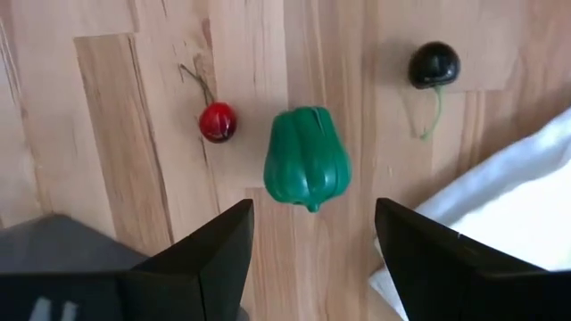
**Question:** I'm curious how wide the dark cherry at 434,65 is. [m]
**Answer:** 0.025 m

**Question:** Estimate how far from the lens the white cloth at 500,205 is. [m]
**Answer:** 0.167 m

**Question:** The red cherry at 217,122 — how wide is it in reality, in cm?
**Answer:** 2.2 cm

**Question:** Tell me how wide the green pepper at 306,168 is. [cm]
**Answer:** 4.5 cm

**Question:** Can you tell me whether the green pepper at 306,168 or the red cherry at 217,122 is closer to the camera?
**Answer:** The green pepper

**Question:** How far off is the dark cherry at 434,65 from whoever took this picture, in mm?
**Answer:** 150 mm

